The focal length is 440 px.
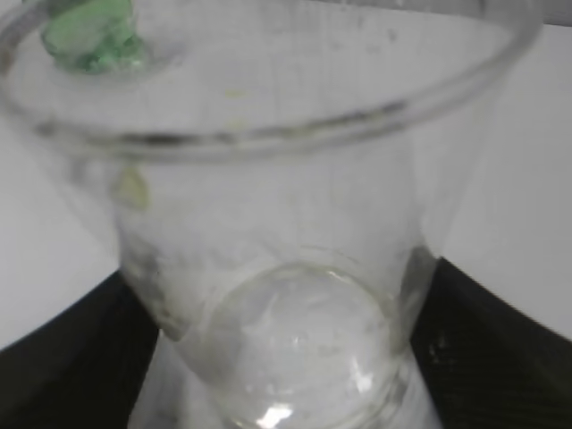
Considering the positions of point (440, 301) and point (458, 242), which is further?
point (458, 242)

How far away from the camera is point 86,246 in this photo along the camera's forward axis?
0.157 metres

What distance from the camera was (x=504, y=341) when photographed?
7.8cm

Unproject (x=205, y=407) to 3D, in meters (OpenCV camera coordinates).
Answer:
(-0.021, 0.053, 0.111)

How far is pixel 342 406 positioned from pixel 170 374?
4.6 cm

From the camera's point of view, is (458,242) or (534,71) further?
(534,71)

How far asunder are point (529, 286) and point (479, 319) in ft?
0.185

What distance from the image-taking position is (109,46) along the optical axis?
0.272 meters

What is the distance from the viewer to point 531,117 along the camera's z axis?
0.195m

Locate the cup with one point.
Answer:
(286, 224)

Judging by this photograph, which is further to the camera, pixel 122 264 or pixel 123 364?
pixel 122 264

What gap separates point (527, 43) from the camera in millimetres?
249

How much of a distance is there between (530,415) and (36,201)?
18.0 centimetres

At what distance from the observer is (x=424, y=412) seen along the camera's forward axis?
0.348 feet

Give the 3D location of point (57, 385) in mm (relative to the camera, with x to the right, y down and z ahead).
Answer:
(-36, 29, 68)

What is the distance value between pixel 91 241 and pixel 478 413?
0.132 meters

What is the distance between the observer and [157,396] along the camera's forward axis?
114mm

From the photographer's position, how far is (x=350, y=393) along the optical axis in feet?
0.364
